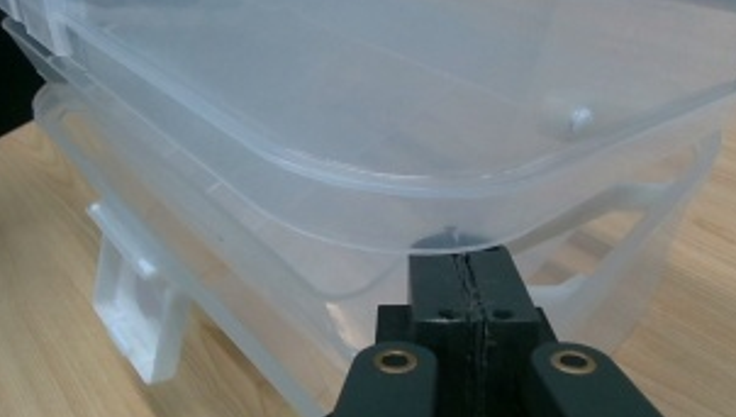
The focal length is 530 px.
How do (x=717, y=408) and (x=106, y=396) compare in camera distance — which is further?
(x=106, y=396)

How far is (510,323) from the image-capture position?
8.1 cm

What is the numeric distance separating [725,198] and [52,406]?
39.0 centimetres

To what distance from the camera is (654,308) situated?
0.823 ft

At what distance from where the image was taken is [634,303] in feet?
0.772

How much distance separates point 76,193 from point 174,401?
22.3 centimetres

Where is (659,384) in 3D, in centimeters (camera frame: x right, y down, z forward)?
(13.1, 7.9, 22.4)

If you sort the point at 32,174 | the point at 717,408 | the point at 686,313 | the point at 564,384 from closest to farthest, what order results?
the point at 564,384 < the point at 717,408 < the point at 686,313 < the point at 32,174

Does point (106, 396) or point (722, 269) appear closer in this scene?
point (722, 269)

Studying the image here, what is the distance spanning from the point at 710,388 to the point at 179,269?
230 millimetres

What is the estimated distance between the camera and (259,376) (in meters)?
0.272

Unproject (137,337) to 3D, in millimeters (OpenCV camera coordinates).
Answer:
(-98, 55, 230)

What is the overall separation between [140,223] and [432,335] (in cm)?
17.8

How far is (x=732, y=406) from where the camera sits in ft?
0.690

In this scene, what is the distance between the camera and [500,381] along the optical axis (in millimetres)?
82

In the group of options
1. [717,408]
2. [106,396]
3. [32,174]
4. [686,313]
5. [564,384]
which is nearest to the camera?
[564,384]

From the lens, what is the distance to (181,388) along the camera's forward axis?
0.278 metres

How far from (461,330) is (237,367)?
0.734 feet

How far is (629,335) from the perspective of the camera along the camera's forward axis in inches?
9.60

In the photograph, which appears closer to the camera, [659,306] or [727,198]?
[659,306]

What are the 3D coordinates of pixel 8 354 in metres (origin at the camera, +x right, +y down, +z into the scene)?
(-0.211, 0.087, 0.320)

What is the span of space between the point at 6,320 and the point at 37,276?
3.5 centimetres

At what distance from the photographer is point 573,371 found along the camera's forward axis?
7.1 cm
